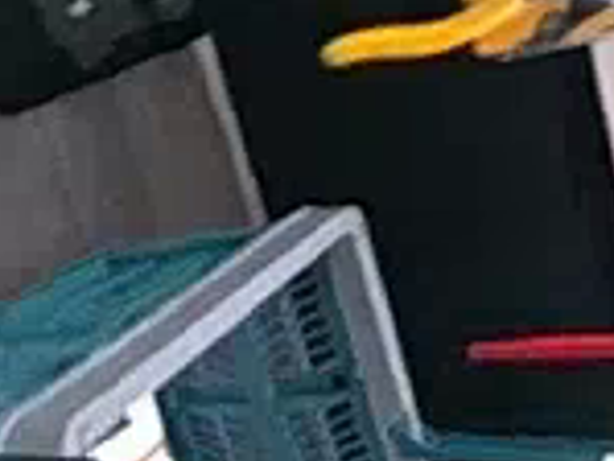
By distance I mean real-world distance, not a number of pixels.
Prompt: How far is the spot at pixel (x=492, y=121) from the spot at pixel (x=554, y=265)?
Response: 9.7 centimeters

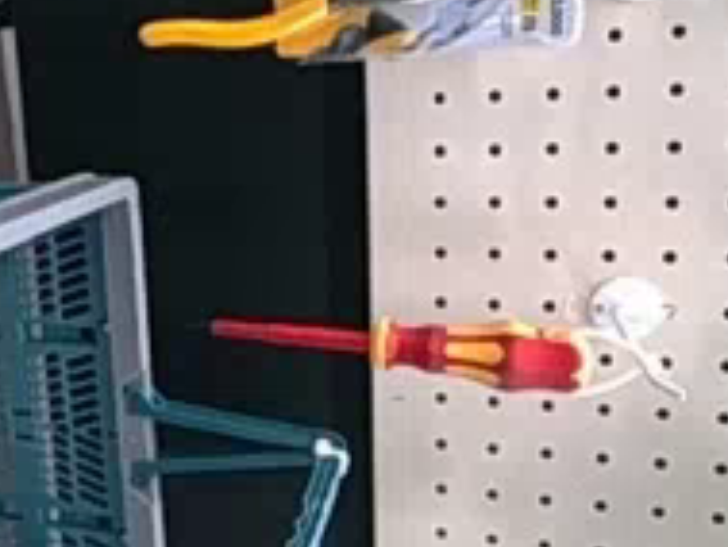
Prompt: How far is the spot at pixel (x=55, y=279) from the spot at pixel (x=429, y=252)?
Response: 21.4 centimeters

